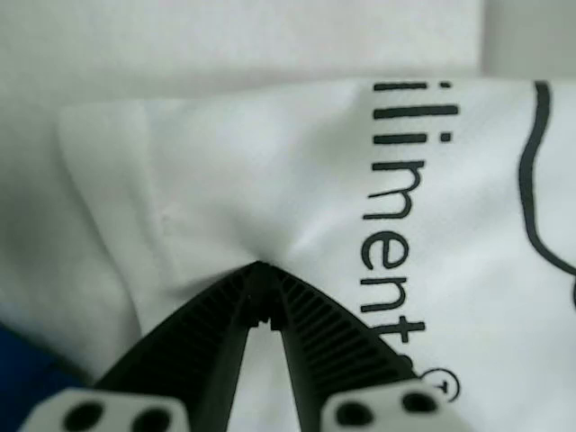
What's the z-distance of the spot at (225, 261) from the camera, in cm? The camera is 14.8 cm from the spot at (225, 261).
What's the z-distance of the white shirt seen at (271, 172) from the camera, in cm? The camera is 13.9 cm from the white shirt seen at (271, 172).
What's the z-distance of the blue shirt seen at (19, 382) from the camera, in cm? The camera is 12.2 cm from the blue shirt seen at (19, 382).
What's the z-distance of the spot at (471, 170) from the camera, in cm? The camera is 15.1 cm from the spot at (471, 170).
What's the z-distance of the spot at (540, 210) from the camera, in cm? The camera is 15.8 cm from the spot at (540, 210).
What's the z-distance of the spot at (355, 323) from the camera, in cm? The camera is 11.5 cm from the spot at (355, 323).
